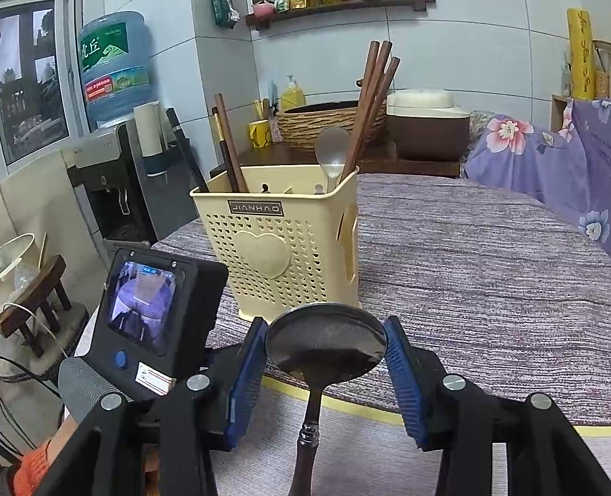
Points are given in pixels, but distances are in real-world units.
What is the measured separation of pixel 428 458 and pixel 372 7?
1.336 meters

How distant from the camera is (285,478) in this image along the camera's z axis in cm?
17.7

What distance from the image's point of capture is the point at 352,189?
241mm

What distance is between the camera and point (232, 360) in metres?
0.089

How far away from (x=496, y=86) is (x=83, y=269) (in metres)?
1.786

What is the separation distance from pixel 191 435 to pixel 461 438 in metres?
0.062

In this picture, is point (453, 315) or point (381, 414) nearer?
point (381, 414)

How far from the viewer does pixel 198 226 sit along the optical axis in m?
0.579

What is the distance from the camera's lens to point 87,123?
94.0cm

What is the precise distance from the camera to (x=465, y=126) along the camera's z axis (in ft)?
2.224

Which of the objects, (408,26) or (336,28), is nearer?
(408,26)

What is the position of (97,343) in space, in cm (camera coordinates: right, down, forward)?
(-12.9, 5.8, 15.0)

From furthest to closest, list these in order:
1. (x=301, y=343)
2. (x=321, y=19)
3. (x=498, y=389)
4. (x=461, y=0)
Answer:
(x=321, y=19)
(x=461, y=0)
(x=498, y=389)
(x=301, y=343)

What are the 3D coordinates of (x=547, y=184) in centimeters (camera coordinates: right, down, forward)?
(62.2, -16.5, 59.6)

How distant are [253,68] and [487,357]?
1.350m

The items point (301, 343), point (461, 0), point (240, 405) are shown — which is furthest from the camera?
point (461, 0)

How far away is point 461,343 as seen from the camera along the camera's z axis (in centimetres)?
25.4

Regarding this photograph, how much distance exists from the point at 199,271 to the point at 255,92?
4.195ft

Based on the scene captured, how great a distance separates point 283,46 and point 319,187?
115.7cm

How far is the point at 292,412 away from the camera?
22.8cm

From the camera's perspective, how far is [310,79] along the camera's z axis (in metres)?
1.155

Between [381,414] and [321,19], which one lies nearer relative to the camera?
[381,414]

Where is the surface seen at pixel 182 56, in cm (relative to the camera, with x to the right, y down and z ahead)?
(-44.2, -66.2, 85.3)
